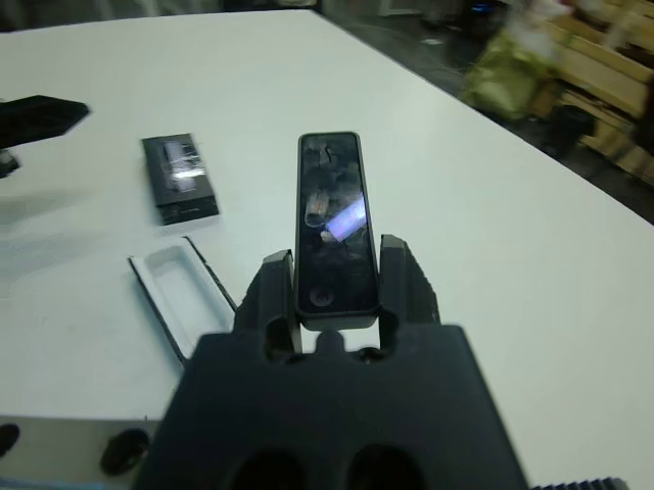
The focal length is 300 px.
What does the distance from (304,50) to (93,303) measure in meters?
0.602

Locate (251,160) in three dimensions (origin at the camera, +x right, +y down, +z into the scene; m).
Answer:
(-0.105, -0.123, 0.369)

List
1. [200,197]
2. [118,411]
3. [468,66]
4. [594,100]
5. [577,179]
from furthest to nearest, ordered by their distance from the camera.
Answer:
[468,66] > [594,100] > [577,179] > [200,197] > [118,411]

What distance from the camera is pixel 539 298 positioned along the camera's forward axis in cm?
30.1

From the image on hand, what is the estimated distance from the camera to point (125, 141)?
0.357m

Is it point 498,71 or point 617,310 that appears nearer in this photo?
point 617,310

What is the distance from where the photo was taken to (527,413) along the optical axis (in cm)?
23.1

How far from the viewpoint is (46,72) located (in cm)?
43.1

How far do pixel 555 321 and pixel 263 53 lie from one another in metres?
0.637

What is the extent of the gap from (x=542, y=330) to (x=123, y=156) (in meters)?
0.471

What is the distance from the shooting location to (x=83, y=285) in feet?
0.788

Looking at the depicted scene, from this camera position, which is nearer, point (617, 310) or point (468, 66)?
point (617, 310)

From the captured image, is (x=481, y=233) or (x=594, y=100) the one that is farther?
(x=594, y=100)

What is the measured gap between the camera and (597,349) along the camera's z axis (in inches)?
10.79

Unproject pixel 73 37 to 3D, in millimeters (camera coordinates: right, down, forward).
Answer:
(-474, -403, 519)

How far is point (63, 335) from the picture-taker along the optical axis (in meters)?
0.215

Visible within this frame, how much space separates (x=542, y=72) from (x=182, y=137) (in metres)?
2.369

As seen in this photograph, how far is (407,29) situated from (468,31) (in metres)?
0.642

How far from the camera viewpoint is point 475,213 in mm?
368

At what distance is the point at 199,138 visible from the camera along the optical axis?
1.251ft

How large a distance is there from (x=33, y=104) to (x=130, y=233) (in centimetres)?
11.5

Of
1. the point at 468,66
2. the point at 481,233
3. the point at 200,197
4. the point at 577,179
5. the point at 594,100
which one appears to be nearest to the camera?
the point at 200,197

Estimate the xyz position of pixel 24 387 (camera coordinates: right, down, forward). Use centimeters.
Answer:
(-20.5, 8.2, 19.1)
